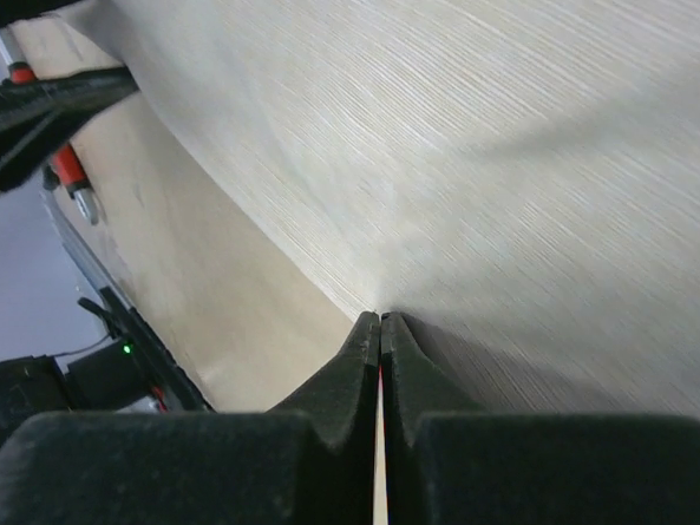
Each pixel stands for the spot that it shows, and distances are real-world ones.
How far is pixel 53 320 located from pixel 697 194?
853 mm

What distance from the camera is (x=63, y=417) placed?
0.035 m

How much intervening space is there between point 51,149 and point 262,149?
119mm

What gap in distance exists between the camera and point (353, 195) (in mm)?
141

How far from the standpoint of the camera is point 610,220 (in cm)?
8.5

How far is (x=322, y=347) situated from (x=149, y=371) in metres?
0.347

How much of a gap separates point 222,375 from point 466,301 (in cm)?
26.2

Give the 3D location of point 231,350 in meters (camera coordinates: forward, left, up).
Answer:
(0.303, 0.068, -0.051)

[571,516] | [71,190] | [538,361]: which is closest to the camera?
[571,516]

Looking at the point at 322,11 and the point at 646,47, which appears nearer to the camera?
the point at 646,47

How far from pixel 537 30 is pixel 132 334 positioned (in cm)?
49.9

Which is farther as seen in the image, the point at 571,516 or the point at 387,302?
the point at 387,302

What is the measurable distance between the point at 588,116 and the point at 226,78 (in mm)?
126

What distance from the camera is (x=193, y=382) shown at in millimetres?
443

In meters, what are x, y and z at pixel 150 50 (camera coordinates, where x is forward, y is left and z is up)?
(0.213, 0.080, 0.086)

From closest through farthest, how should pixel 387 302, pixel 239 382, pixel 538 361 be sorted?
pixel 538 361 → pixel 387 302 → pixel 239 382

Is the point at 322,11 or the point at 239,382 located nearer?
the point at 322,11

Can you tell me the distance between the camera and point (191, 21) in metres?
0.174

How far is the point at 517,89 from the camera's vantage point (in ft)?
0.293

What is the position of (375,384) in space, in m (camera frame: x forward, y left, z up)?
(0.091, -0.005, -0.022)

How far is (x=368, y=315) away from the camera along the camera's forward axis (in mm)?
138

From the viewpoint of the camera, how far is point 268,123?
162 mm

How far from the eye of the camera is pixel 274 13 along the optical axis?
13.6cm
